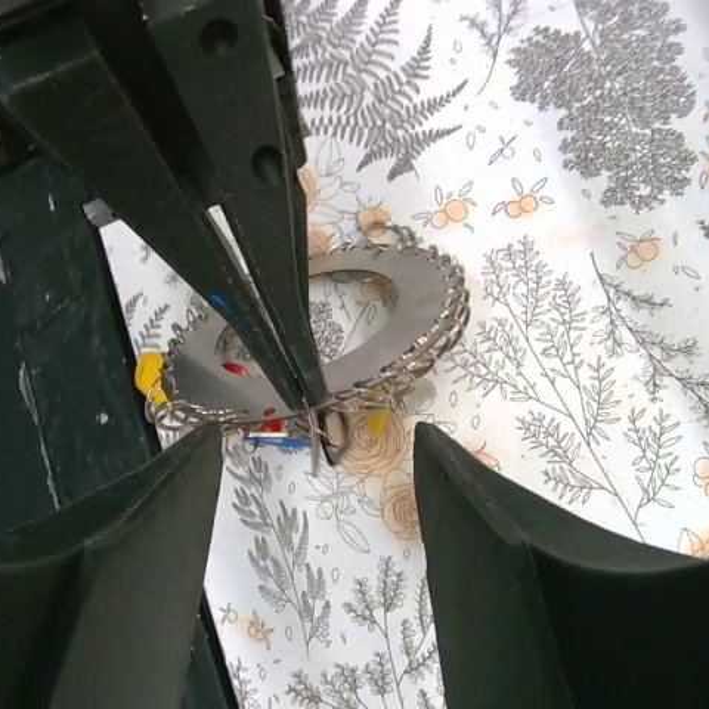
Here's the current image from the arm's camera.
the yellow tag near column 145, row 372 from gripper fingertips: 7.6 in
